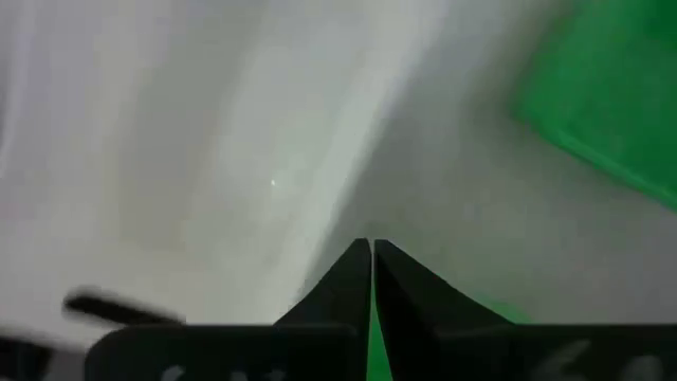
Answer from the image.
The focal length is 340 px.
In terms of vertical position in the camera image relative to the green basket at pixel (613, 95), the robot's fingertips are further down.
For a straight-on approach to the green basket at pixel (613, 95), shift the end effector 159 mm right and 41 mm up.
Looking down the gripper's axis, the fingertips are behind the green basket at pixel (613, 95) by 124 mm.
